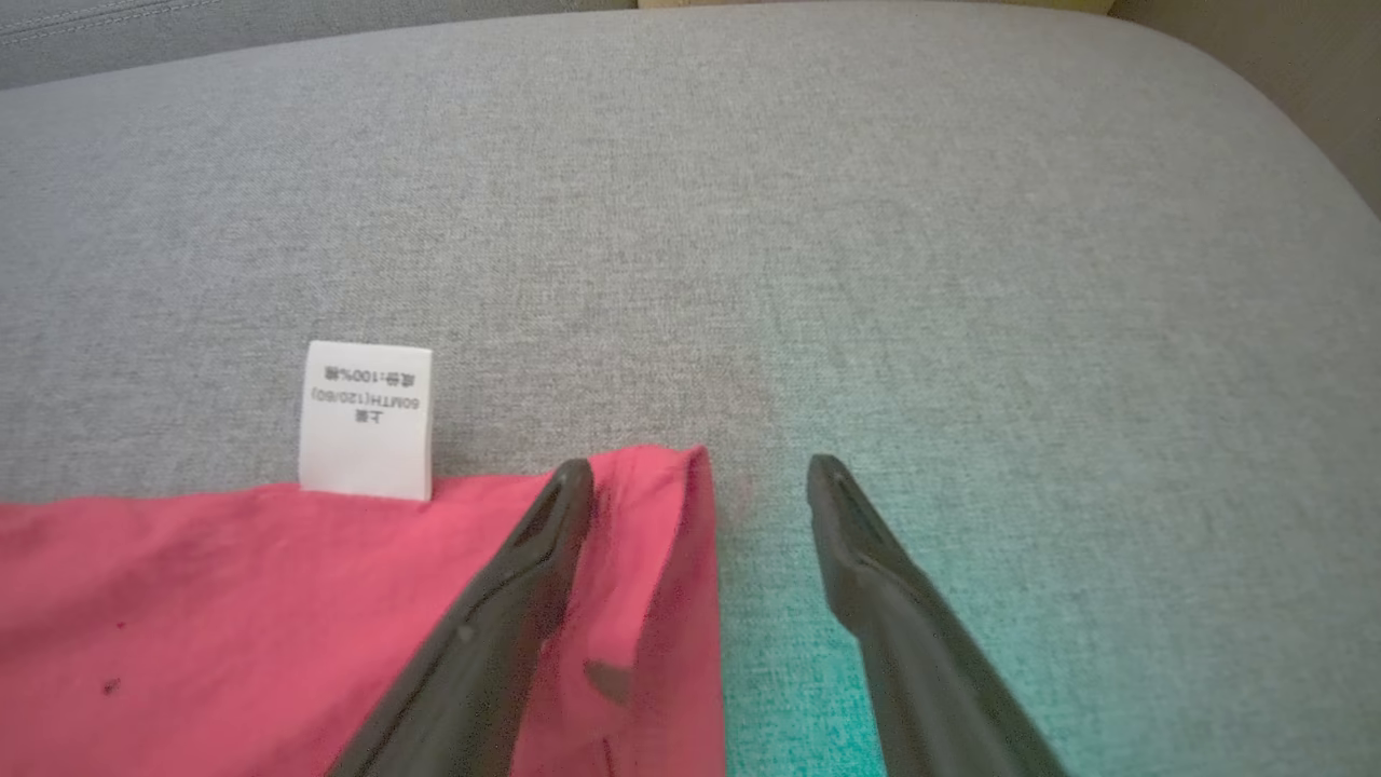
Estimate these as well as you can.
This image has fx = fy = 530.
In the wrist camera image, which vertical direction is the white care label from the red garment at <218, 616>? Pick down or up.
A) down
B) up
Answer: B
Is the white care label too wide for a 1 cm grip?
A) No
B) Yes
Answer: B
